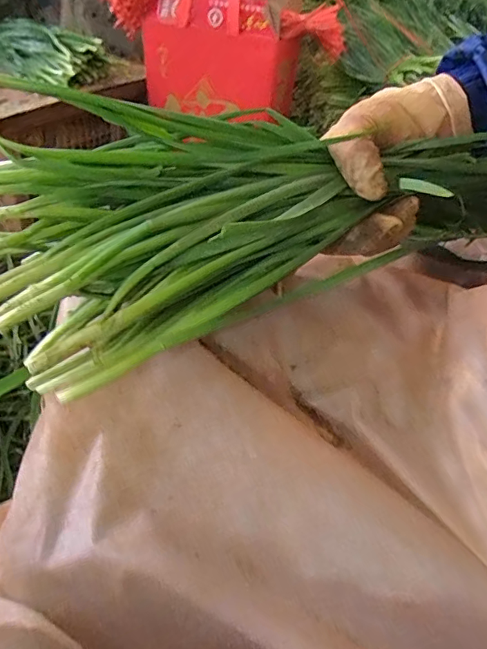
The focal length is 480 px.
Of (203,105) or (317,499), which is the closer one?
(317,499)

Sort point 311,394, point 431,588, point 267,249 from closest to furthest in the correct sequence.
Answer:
point 431,588, point 267,249, point 311,394

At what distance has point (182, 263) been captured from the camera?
0.240 meters

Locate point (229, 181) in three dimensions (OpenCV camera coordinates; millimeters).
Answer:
(-9, -85, 280)

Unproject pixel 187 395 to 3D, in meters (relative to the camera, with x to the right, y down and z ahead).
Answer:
(-0.032, 0.039, 0.272)

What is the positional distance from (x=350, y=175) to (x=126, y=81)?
3.027 ft

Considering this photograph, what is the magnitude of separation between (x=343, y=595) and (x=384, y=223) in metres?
0.202

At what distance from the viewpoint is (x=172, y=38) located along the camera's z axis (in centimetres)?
90.5

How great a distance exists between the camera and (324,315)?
0.319 metres

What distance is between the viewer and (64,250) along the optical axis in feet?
0.806

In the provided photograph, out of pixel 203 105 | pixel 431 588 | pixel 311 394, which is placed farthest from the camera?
pixel 203 105

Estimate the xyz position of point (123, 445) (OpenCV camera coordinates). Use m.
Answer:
(-0.067, 0.067, 0.270)

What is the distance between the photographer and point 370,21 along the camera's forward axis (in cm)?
107.0

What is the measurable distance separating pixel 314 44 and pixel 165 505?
1.101 meters

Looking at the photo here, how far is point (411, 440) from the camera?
279 mm

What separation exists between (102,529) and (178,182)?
0.619ft

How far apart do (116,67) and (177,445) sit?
1.008m

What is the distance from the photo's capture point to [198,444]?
26.4cm

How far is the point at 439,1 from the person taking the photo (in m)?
1.115

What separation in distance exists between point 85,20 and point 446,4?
2.863 feet

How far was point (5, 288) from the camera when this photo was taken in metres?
0.229

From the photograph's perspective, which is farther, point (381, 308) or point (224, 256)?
point (381, 308)
